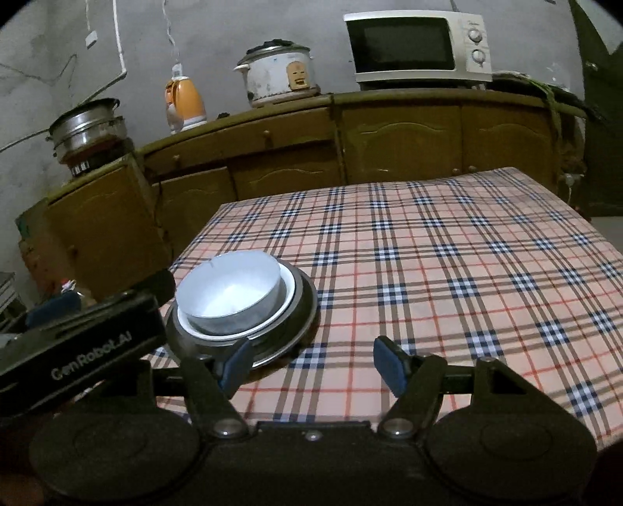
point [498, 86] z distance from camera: 0.692 metres
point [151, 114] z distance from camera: 1.218 metres
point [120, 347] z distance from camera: 0.087 metres
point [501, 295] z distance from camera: 0.315 metres
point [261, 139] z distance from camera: 0.795 metres
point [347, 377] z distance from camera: 0.273 metres
